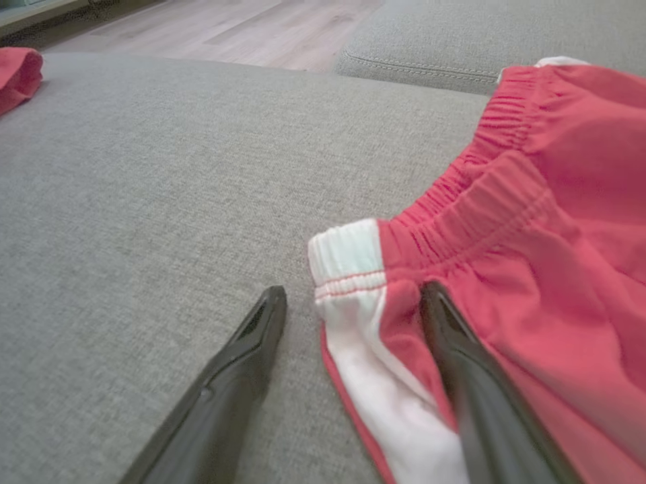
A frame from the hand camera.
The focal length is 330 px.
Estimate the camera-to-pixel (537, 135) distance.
4.3 in
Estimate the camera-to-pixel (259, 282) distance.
4.4 in
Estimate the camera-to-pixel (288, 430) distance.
3.1 in
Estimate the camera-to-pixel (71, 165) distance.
7.0 in
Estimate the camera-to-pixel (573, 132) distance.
4.0 in
